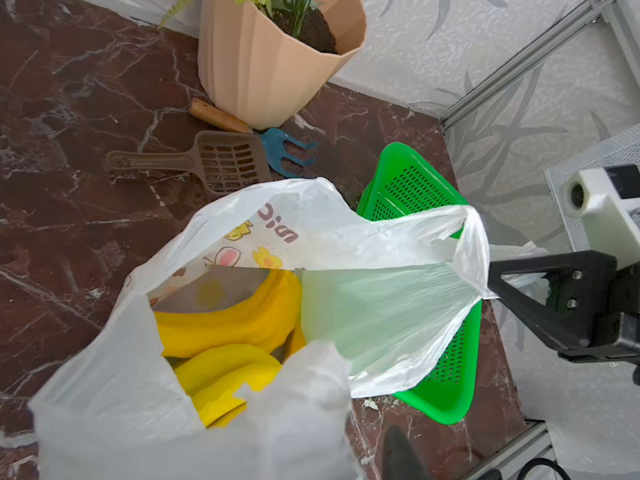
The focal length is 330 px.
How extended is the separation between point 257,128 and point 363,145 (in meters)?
0.234

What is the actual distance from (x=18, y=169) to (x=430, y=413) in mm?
535

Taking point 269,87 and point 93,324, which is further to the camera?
point 269,87

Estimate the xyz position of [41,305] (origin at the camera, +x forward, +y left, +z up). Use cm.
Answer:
(32.8, 26.8, -6.0)

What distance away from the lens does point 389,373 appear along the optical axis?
0.265 meters

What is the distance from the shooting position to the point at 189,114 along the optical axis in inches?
18.88

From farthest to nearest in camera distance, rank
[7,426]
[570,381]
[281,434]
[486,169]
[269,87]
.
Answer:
[486,169], [570,381], [269,87], [7,426], [281,434]

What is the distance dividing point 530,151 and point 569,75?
0.150m

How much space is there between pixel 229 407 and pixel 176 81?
0.412 meters

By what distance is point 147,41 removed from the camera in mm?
481

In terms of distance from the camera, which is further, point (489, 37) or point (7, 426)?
point (489, 37)

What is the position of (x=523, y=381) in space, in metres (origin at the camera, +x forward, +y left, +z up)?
(0.742, -0.473, -0.309)

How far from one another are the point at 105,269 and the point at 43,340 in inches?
3.18

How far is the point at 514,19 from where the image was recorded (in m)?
0.659

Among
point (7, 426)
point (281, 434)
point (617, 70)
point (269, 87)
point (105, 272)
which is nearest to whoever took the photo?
point (281, 434)

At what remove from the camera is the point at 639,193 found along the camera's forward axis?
0.810 feet

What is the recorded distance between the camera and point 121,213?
1.290 feet

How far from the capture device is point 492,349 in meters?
0.689

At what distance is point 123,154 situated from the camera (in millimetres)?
397

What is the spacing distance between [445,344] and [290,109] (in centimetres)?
37.2

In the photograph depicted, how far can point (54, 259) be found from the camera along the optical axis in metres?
0.346

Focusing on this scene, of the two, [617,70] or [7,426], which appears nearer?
[7,426]

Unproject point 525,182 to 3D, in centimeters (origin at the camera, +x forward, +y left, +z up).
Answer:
(75.2, -47.4, 12.2)
